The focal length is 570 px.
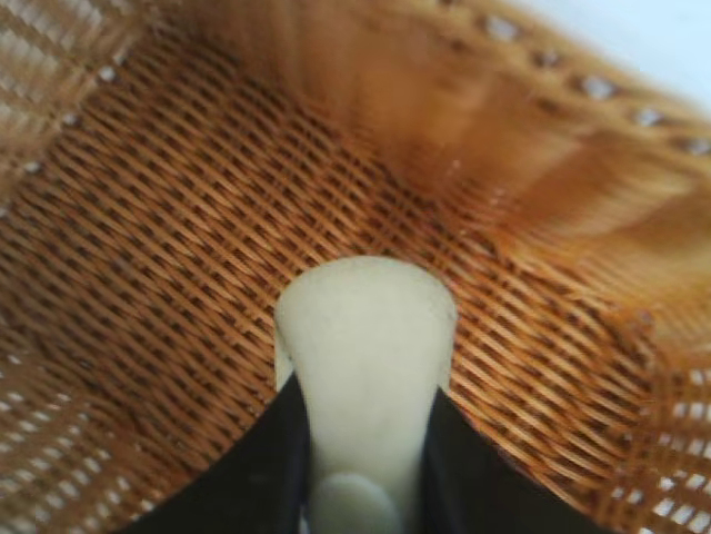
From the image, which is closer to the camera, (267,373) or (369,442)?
(369,442)

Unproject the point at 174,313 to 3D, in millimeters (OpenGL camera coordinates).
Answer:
(-58, -18, -181)

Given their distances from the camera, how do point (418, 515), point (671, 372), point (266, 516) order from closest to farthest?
1. point (266, 516)
2. point (418, 515)
3. point (671, 372)

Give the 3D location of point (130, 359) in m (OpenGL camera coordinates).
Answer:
(-0.071, -0.033, -0.179)

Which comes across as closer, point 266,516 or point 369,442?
point 266,516

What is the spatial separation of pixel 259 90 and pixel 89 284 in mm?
83

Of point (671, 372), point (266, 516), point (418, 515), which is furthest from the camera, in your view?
point (671, 372)

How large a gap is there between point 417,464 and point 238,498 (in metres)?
0.032

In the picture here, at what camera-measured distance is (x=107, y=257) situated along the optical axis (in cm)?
18.3

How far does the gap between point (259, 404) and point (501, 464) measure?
0.109 metres

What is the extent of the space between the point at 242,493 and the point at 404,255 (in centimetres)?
11.7

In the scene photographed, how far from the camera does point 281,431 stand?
0.290ft

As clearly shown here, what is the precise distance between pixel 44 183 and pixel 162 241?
1.70 inches

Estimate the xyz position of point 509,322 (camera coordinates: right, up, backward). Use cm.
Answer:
(4.7, -2.1, -17.9)

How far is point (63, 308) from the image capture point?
181mm

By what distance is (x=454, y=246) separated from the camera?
182 mm

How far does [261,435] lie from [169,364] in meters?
0.103

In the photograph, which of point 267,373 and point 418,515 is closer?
point 418,515

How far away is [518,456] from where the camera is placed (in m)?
0.174

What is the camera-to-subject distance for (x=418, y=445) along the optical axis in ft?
0.298

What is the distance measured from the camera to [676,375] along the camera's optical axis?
175 millimetres

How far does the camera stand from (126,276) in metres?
0.182

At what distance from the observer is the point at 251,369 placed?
0.178 m
